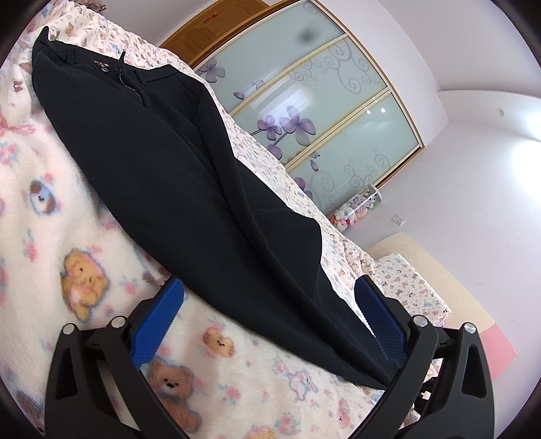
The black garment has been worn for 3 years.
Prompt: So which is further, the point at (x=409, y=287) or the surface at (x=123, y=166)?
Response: That would be the point at (x=409, y=287).

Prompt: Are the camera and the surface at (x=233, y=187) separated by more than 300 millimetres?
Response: nope

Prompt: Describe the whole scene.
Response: A black piece of clothing is spread across a pale bed cover printed with bears and flowers. Behind it are frosted panels with purple flowers and swirls, next to a white wall. Dark gripper fingers with blue parts show at the bottom of the view.

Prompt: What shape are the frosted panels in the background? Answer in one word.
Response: Rectangular

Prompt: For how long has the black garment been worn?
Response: 3 years

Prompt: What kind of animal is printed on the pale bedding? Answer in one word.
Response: Bears

